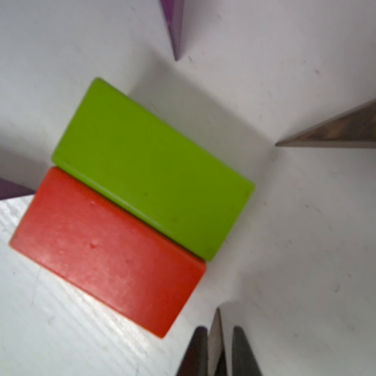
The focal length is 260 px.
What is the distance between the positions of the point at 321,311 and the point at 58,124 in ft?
0.469

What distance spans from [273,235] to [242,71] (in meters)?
0.070

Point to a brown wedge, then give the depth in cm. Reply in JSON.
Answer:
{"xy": [215, 338], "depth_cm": 11.1}

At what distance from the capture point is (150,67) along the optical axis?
11.3 centimetres

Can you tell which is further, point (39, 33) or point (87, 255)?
point (39, 33)

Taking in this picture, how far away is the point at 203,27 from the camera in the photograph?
11.1 cm

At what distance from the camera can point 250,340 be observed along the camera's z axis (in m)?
0.121

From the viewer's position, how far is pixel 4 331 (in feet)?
0.404

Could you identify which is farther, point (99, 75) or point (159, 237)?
point (99, 75)

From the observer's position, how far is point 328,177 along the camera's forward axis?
114mm

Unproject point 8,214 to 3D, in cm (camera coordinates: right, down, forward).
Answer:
(-7.6, 1.1, 11.9)

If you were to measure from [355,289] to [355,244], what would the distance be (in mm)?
21

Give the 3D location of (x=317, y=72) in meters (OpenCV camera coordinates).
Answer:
(0.058, -0.048, 0.112)

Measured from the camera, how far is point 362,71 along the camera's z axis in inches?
4.38

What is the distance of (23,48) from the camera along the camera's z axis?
0.114 metres

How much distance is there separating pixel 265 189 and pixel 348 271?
55 mm

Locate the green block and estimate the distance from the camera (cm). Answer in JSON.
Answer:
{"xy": [153, 166], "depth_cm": 8.8}

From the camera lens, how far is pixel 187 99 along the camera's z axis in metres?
0.113

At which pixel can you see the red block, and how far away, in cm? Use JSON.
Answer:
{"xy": [107, 249], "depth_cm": 9.0}
